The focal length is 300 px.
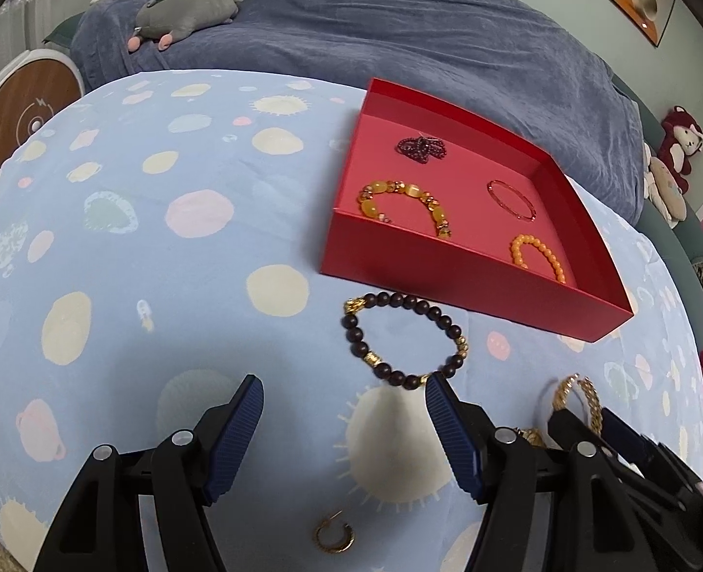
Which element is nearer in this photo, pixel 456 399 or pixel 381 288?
pixel 456 399

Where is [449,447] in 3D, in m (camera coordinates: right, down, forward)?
(0.034, 0.055, 0.088)

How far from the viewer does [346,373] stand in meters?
0.14

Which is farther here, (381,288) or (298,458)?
(381,288)

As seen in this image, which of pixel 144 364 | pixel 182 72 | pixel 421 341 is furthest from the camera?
pixel 182 72

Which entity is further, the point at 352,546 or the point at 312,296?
the point at 312,296

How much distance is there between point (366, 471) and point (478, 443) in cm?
6.6

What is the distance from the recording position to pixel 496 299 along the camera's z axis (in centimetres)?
16.6

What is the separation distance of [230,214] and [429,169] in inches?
7.34

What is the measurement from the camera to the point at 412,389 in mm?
143

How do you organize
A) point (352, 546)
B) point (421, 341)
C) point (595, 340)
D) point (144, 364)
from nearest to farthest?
point (352, 546), point (144, 364), point (421, 341), point (595, 340)

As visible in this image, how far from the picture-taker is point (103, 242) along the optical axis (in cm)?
14.6

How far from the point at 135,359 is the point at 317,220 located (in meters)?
0.14

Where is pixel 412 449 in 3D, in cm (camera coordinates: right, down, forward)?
(3.0, 7.8, 12.7)

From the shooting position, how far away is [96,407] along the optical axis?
0.10 m

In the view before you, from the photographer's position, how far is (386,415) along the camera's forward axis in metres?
0.13

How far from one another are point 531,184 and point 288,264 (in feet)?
1.08

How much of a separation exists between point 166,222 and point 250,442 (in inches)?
5.70

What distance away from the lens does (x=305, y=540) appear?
0.09 meters

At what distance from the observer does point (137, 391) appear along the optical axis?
109mm

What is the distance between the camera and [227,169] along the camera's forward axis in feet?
0.68

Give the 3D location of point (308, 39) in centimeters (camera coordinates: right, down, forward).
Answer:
(-12.3, -76.2, 68.9)

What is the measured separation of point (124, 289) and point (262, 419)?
0.11m
